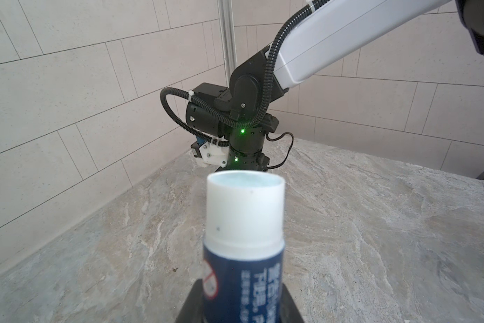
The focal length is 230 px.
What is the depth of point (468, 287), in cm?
34.3
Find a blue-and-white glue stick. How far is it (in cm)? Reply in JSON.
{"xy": [245, 194], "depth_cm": 6.1}
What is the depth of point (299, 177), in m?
0.584
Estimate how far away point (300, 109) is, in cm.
77.4
